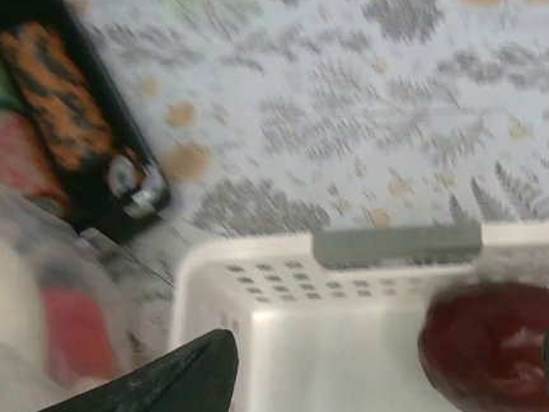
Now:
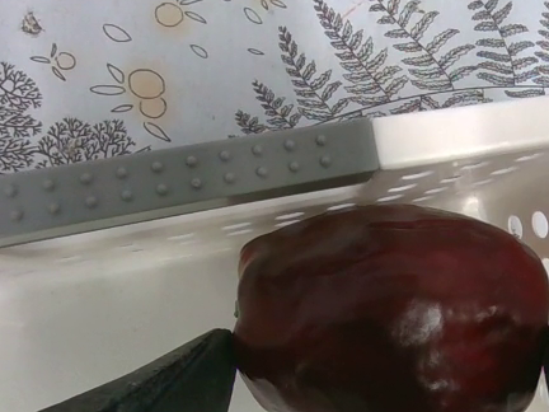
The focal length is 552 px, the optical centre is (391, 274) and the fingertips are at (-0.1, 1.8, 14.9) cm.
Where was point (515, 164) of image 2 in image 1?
out of view
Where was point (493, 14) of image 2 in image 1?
out of view
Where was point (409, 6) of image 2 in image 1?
[524, 187]
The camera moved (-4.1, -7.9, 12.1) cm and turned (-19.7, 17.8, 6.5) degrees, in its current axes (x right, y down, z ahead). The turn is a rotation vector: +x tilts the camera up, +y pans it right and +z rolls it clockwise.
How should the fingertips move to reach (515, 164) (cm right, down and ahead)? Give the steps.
Same point in image 1: out of view, so can't triangulate
Depth ≈ 14.6 cm
Right of the camera = (x − centre x) × depth / focal length = (515 − 391) × 14.6 / 552 = 3.3 cm
Down from the camera = (y − centre y) × depth / focal length = (164 − 274) × 14.6 / 552 = -2.9 cm
From the fingertips = (right, down, depth) − fingertips = (3.3, -2.9, 14.6) − (-0.1, 1.8, 14.9) = (3.4, -4.7, -0.3) cm
If I closed now, would that point be between the fingertips? no
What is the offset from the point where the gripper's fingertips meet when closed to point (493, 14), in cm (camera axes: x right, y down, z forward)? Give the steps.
Same point in image 1: out of view, so can't triangulate
Depth ≈ 20.5 cm
Right of the camera = (x − centre x) × depth / focal length = (493 − 391) × 20.5 / 552 = 3.8 cm
Down from the camera = (y − centre y) × depth / focal length = (14 − 274) × 20.5 / 552 = -9.7 cm
From the fingertips = (right, down, depth) − fingertips = (3.8, -9.7, 20.5) − (-0.1, 1.8, 14.9) = (3.9, -11.5, 5.6) cm
If I closed now, would that point be between the fingertips? no
